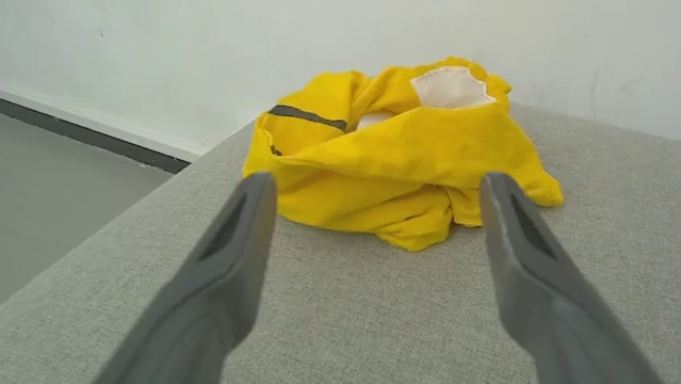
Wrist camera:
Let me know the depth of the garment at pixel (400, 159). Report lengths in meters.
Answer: About 0.277 m.
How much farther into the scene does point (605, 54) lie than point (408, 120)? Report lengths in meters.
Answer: 0.269 m more distance.
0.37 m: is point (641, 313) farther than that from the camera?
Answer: No.
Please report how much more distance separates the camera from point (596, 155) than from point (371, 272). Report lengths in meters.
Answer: Depth difference is 0.086 m.
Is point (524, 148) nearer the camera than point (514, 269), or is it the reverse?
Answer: Looks like point (514, 269).
